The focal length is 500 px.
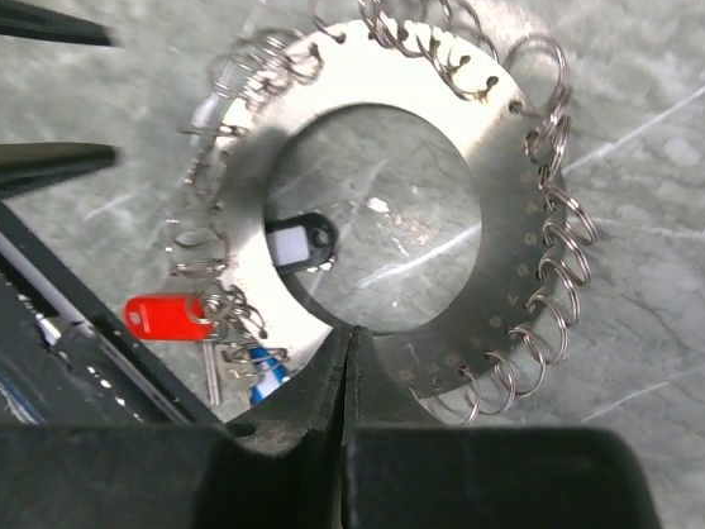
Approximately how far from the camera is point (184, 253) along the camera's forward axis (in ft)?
0.757

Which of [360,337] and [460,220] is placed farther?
[460,220]

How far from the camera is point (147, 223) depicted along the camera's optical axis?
0.238 m

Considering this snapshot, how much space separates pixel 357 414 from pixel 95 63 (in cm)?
22.6

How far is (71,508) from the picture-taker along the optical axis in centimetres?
3.1

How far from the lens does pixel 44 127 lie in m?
0.255

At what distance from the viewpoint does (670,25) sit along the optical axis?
0.460 feet

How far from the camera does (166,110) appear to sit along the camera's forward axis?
22.1cm

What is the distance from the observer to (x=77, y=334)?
278 mm

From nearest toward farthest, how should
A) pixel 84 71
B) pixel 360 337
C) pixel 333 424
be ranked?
pixel 333 424 < pixel 360 337 < pixel 84 71

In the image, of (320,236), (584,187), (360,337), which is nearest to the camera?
(360,337)

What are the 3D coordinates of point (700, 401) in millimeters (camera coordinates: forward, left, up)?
(153, -111, -44)

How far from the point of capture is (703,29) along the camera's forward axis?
13.7 cm

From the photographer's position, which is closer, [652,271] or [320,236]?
[652,271]

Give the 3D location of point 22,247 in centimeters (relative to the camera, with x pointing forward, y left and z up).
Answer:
(29.1, 19.1, 1.0)

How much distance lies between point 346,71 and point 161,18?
0.091 metres

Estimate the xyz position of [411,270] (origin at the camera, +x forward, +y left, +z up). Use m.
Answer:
(0.186, -0.022, -0.002)

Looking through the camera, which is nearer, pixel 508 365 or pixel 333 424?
pixel 333 424

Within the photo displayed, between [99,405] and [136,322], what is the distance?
80mm

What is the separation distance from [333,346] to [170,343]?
0.149 metres

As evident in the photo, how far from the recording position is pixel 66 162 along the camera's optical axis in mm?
136

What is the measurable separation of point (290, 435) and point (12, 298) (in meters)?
0.289

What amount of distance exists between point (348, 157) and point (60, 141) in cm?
15.9
